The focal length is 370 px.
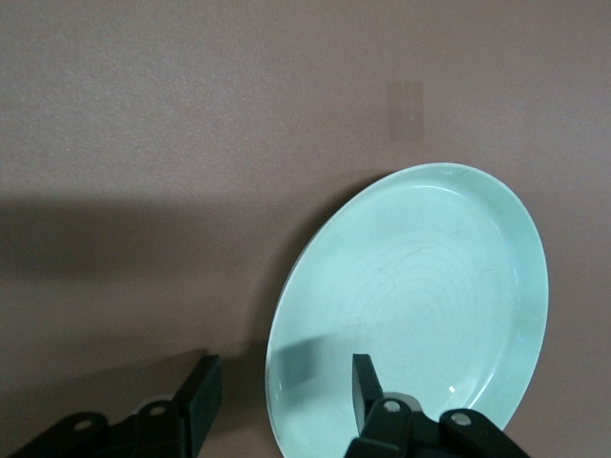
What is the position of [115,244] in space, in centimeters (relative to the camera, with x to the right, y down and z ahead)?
(-7.3, 0.4, 13.8)

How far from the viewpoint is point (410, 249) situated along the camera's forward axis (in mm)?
197

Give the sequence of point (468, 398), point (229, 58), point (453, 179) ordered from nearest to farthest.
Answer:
1. point (229, 58)
2. point (453, 179)
3. point (468, 398)

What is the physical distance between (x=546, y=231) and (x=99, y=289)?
0.26 metres

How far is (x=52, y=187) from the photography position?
0.13 m

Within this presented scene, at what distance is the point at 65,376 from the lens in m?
0.14

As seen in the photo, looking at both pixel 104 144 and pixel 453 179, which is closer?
pixel 104 144

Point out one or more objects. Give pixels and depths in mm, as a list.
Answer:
- green plate (419, 296): 205 mm

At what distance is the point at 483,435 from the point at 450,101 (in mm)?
162

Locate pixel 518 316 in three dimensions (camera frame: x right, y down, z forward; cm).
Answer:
(13.5, 5.3, 23.6)

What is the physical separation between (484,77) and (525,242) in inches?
3.91

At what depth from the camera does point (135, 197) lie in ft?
0.46

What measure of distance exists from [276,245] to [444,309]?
0.11m

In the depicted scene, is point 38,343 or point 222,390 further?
point 222,390

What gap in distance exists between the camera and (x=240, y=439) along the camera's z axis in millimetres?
170

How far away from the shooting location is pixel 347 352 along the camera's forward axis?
0.19 m

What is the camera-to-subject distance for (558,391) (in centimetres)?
27.8

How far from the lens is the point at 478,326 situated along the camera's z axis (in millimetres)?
228
